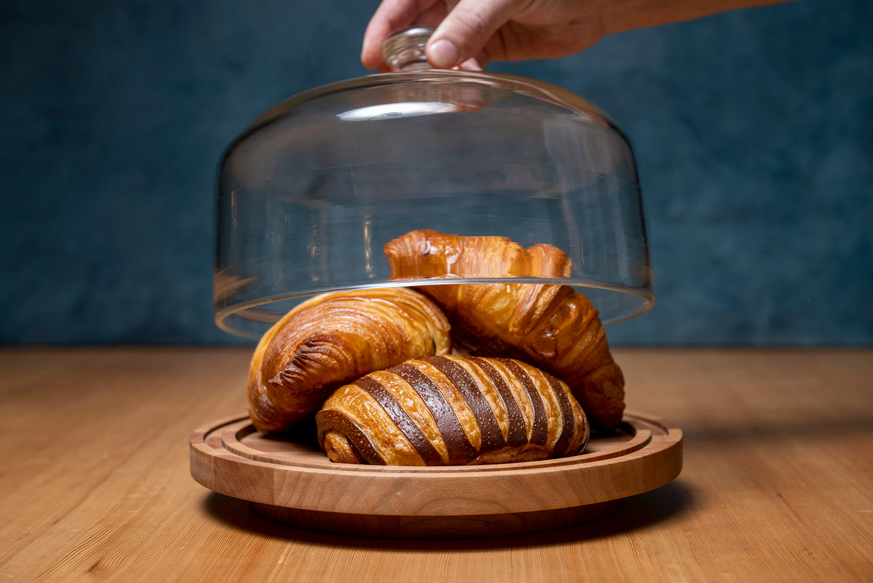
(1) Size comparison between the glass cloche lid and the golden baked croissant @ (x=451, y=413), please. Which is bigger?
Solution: glass cloche lid
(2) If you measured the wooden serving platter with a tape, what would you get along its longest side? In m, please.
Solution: 0.246
